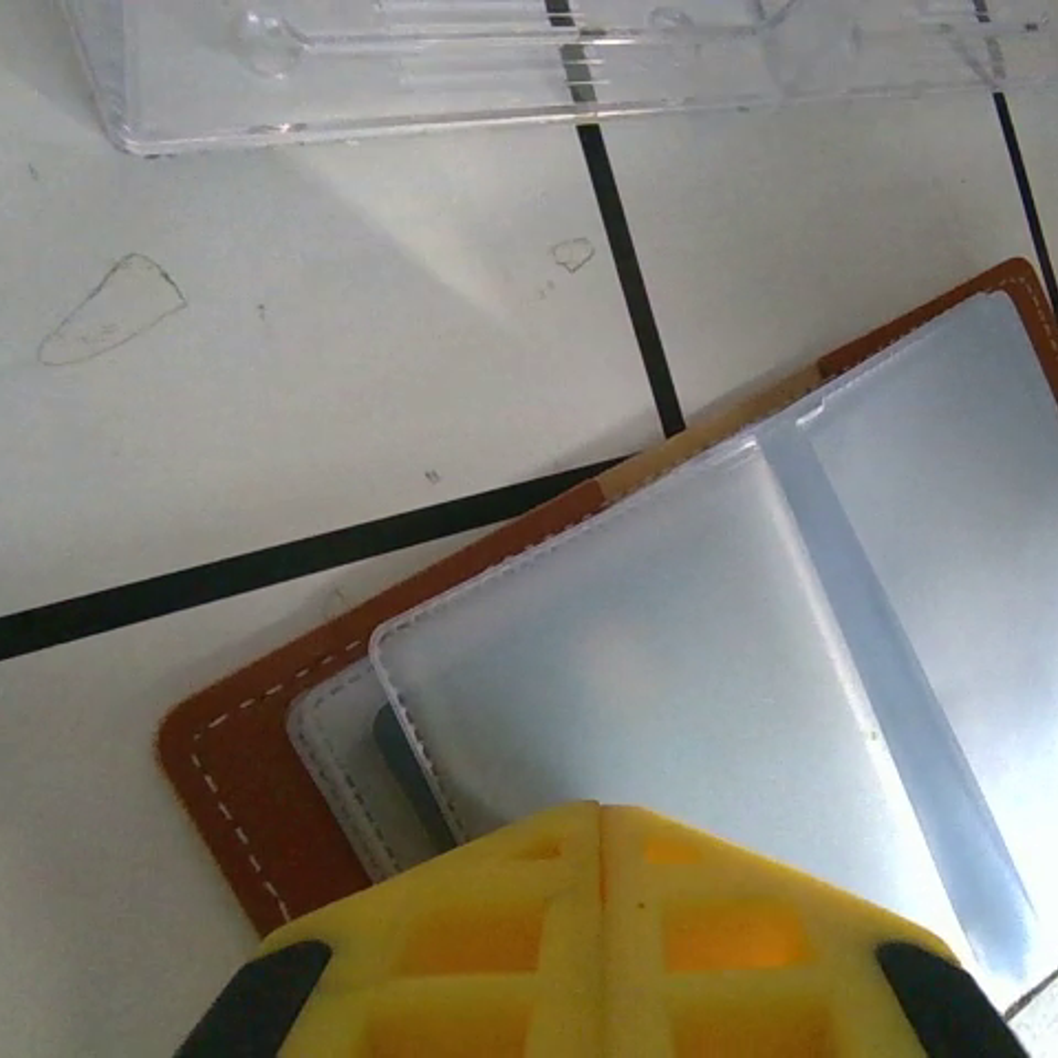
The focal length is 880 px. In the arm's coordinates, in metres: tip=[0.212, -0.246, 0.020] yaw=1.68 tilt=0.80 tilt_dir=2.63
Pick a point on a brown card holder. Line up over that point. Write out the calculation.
Brown card holder: at (236, 772)
Spot straight below the gripper: (537, 834)
Error right in the picture ≈ -0.035 m
Error up in the picture ≈ 0.010 m
Picture right, in the arm's axes = (cos(yaw), sin(yaw)) = (cos(1.68), sin(1.68)) = (-0.109, 0.994)
Picture up, in the arm's axes = (-sin(yaw), cos(yaw)) = (-0.994, -0.109)
Move = error right · picture right + error up · picture up = -0.035 · (-0.109, 0.994) + 0.010 · (-0.994, -0.109) = (-0.006, -0.036) m
Goal = tip + move = (0.212, -0.246) + (-0.006, -0.036) = (0.206, -0.282) m
Distance to move = √((-0.006)² + (-0.036)²) = 0.036 m
Lined up to begin with (within 0.02 m)? 0.036 ≥ 0.02, so no
